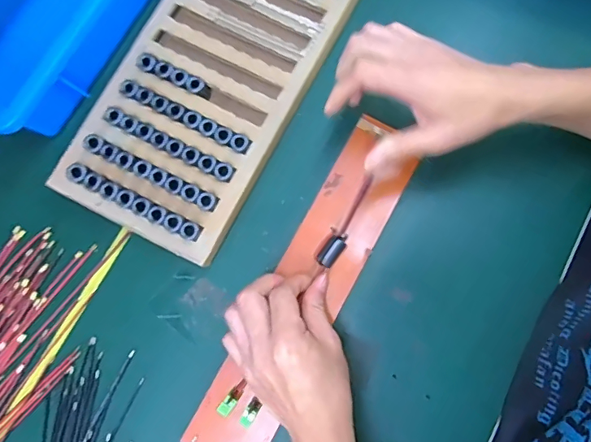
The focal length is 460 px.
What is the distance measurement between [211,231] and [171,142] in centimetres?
9.4

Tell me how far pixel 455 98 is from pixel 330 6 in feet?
0.651

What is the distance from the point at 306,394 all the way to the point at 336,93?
0.238m

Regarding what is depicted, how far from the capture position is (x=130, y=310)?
0.475 meters

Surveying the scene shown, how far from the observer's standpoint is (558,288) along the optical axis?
1.343 feet

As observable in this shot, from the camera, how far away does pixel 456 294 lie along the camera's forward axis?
17.29 inches

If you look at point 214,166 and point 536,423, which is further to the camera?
point 214,166

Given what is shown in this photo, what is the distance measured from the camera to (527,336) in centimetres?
41.7

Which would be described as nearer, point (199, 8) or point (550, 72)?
point (550, 72)

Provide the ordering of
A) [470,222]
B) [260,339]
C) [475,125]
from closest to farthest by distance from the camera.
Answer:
1. [475,125]
2. [260,339]
3. [470,222]

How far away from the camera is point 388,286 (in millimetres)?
448

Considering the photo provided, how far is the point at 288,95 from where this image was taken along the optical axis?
44.9cm

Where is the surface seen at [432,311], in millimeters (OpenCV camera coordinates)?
(134, 88, 442)

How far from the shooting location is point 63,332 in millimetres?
479

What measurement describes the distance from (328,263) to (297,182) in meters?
0.091

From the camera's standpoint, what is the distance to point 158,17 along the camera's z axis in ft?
1.565

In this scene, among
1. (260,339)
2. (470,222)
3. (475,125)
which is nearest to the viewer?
(475,125)

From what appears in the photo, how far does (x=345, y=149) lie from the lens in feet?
1.477

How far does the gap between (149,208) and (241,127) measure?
0.114 meters

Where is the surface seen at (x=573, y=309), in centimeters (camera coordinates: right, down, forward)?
(23.3, 7.5, 36.6)

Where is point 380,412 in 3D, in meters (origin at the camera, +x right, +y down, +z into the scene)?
(0.078, 0.173, 0.426)

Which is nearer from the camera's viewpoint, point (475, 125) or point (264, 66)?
point (475, 125)

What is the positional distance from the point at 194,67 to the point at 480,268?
34.9 centimetres
